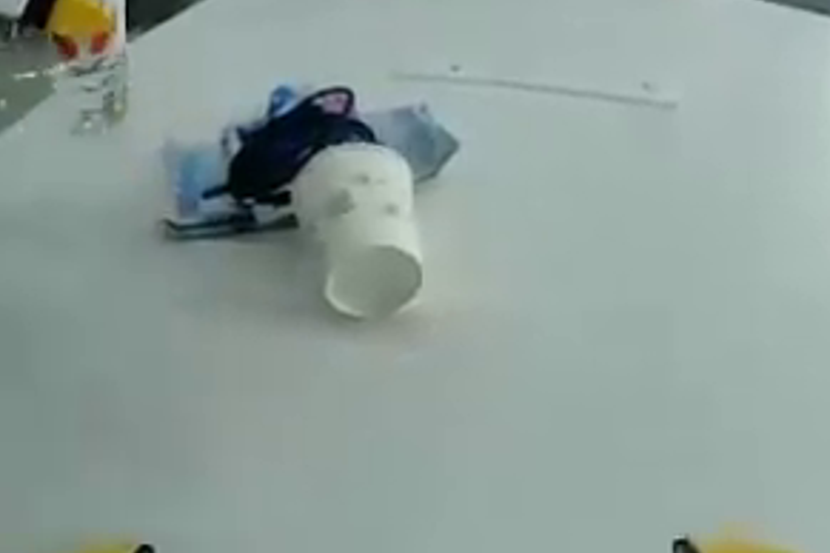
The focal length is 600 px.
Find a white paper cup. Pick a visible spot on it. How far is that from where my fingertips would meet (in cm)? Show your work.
Where the fingertips would meet: pixel (458, 541), depth: about 12.8 cm
White paper cup: pixel (352, 192), depth: about 31.5 cm
Ahead = object depth - fingertip depth = 31.5 - 12.8 = 18.7 cm
Right of the fingertips: about -4.1 cm
Down from the fingertips: about -11.0 cm
Distance = sqrt(ahead^2 + right^2 + down^2) = sqrt(18.7^2 + (-4.1)^2 + (-11.0)^2) = 22.1 cm
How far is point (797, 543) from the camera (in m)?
0.209
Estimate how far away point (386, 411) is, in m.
0.281
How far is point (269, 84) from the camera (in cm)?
58.6
